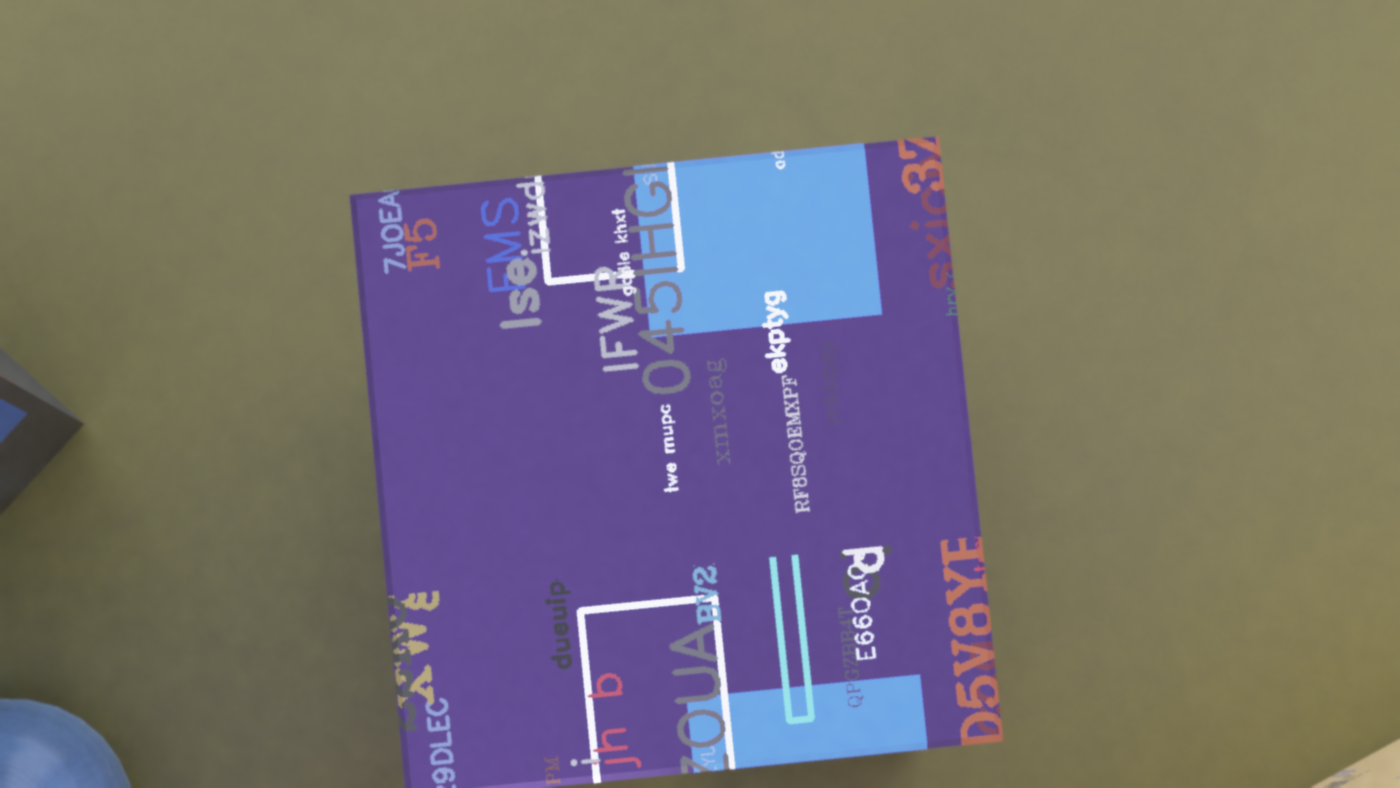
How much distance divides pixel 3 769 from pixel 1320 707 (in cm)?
20.7

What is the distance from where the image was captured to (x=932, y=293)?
0.480 m

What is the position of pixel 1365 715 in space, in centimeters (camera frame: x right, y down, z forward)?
(10.6, 5.1, 65.7)

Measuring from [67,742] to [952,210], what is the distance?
16.4 cm

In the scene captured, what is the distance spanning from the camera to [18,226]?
0.663 m

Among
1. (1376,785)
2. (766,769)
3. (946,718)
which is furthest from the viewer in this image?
(766,769)

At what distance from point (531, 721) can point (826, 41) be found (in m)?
0.217

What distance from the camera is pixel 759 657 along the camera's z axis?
18.74 inches

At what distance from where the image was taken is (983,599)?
0.477m

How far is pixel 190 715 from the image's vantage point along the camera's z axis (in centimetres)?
65.6

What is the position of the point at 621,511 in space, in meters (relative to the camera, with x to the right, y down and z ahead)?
(-0.009, 0.014, 0.477)

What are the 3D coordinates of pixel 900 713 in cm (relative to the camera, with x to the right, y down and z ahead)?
(2.3, 3.7, 47.5)

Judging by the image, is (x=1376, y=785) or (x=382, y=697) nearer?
(x=1376, y=785)

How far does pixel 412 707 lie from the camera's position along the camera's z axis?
0.475 metres

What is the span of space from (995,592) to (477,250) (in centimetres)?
19.8

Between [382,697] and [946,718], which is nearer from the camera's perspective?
[946,718]

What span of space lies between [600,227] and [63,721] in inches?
7.33

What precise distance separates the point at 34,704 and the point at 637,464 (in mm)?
186

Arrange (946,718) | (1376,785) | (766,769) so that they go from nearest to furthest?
(946,718) < (1376,785) < (766,769)

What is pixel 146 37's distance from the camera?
66.6cm

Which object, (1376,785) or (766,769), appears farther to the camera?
(766,769)

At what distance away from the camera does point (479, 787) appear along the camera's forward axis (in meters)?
0.475

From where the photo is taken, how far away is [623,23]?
26.24 inches
